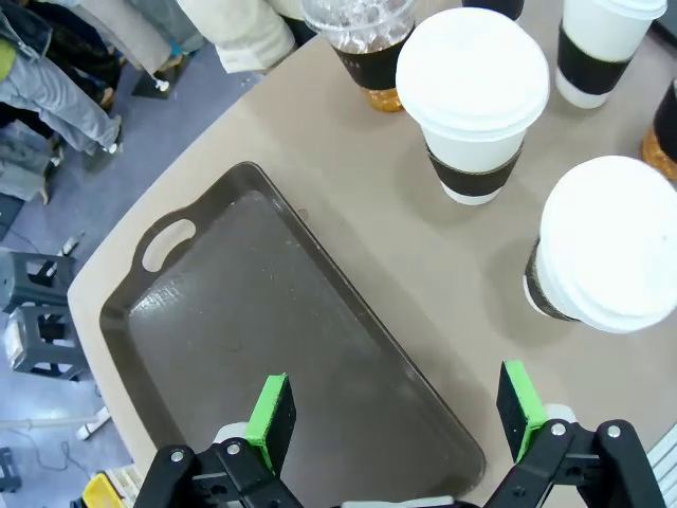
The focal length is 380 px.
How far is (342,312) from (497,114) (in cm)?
22.6

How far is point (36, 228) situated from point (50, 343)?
92.8cm

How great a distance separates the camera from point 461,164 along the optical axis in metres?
0.239

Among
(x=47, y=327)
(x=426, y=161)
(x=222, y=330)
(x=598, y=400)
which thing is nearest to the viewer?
(x=598, y=400)

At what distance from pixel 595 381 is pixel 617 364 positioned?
2.7cm

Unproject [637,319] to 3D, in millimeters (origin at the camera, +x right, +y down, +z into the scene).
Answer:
(142, 28, 141)

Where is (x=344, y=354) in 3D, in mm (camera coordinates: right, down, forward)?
(6, 86, 342)

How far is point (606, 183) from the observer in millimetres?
153

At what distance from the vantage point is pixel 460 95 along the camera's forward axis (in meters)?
0.183

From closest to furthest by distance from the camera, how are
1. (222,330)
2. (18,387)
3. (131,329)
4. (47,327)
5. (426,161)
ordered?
(426,161) → (222,330) → (131,329) → (47,327) → (18,387)

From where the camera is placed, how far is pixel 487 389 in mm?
302

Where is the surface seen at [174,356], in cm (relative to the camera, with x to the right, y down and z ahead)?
(-18.6, 10.9, 39.9)

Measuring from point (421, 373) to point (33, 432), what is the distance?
8.654 feet

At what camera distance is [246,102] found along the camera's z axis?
440 mm

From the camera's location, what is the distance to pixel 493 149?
0.209m

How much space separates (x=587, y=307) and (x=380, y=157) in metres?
0.263

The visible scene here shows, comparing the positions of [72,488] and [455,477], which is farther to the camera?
[72,488]

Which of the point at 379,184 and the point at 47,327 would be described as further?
the point at 47,327

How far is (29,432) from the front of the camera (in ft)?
5.595

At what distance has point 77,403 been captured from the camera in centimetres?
158.9

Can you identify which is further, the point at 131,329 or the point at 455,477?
the point at 131,329

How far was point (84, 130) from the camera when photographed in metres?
1.574

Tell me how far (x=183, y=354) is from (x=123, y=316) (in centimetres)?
11.0
